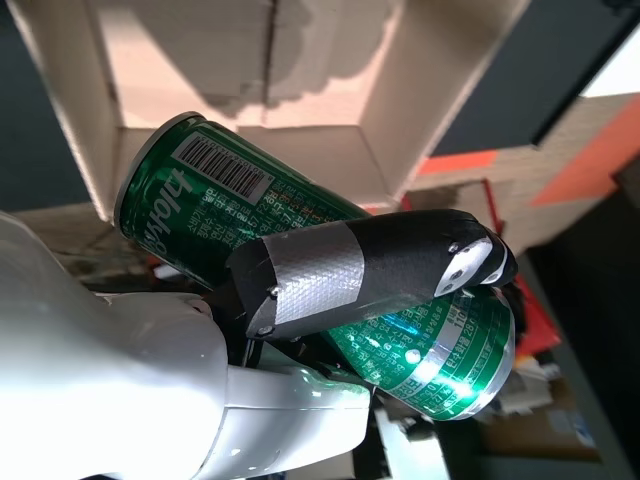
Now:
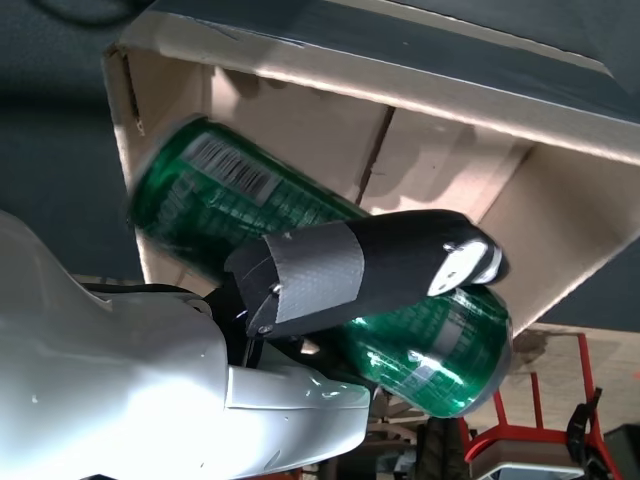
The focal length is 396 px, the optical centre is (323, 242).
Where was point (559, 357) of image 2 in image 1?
[471, 204]
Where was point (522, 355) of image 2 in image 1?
hidden
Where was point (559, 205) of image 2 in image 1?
[446, 23]
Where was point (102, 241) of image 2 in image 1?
[8, 173]
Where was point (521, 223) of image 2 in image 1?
[418, 52]
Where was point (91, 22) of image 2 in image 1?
out of view
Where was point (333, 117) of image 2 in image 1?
out of view
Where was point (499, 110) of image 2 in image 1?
out of view
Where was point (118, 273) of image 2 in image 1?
[38, 205]
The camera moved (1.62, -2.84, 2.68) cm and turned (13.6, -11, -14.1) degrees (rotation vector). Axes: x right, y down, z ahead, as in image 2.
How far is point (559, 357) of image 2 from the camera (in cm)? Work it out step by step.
Same point in image 1: (471, 204)
Lens distortion: small
Corrected for the turn = (471, 204) rotated by (-13.6, 11, 14.1) degrees = (562, 351)
Disparity in y = 351 − 357 = -6 px, too small to triangulate
Depth by eye ≈ 200.7 cm
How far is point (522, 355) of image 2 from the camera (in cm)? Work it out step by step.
Same point in image 1: hidden, so can't triangulate
Depth by eye ≈ 202.4 cm
